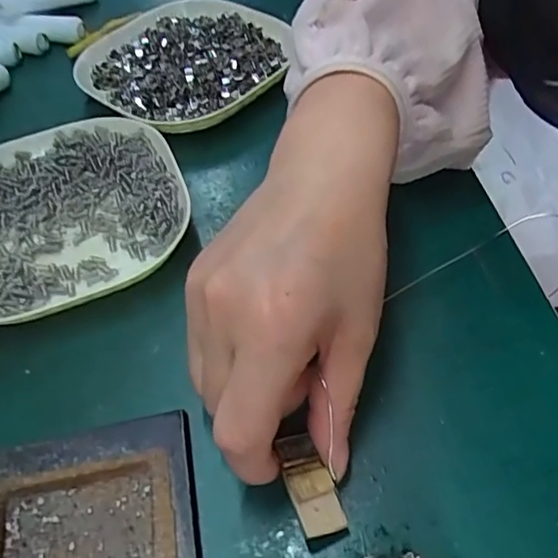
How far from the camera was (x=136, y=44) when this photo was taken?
1.405ft

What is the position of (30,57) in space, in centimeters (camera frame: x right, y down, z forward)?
(-19.7, -17.5, 44.7)

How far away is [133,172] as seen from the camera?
341 millimetres

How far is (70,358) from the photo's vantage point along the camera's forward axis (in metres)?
0.274

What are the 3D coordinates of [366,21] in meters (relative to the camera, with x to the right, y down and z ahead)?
(0.042, -0.124, 0.271)

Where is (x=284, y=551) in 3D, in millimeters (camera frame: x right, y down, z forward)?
(2, 104, 214)

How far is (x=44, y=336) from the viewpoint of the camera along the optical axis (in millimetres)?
280

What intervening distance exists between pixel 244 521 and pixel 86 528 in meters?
0.063

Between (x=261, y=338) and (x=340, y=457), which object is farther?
(x=340, y=457)

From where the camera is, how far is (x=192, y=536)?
210 mm

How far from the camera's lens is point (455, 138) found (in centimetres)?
28.8

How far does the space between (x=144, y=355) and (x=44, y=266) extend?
0.080 m

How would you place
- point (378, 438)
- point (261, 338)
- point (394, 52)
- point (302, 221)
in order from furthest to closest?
point (394, 52)
point (378, 438)
point (302, 221)
point (261, 338)

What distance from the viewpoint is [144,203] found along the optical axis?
0.322m

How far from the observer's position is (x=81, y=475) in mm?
227

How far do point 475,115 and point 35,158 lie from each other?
0.862ft

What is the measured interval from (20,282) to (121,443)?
0.379 ft

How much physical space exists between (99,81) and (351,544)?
35.2 cm

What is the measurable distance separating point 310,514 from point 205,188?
7.96 inches

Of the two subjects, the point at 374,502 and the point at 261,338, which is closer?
the point at 261,338

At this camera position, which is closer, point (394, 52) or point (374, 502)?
point (374, 502)

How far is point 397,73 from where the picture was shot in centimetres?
26.3

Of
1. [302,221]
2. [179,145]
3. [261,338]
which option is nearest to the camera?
[261,338]
